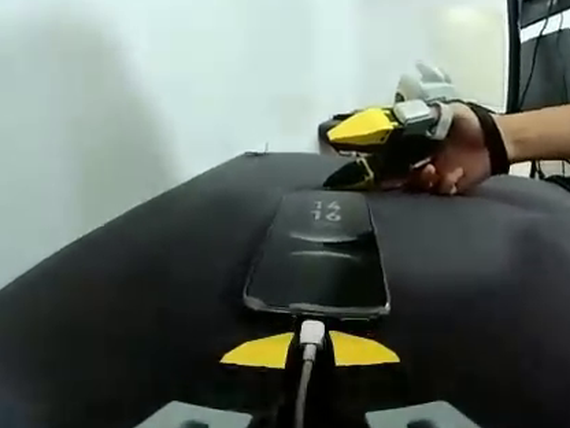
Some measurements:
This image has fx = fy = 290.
> Which is farther away in this picture, the point at (340, 102) or the black counter located at (96, 301)?
the point at (340, 102)
> how far away is the point at (480, 87) from the camera in this shot
In centimetres, please.
155.5 centimetres
> The phone located at (319, 253): more than 10 centimetres from the lens or not?
yes
> Camera distance of the point at (154, 194) in centimetres?
30.8 centimetres
> Where along the depth axis is the point at (366, 213), counting from the camera in centimetres?
22.5 centimetres
> What's the depth to the point at (504, 131) in centimetres?
23.1 centimetres
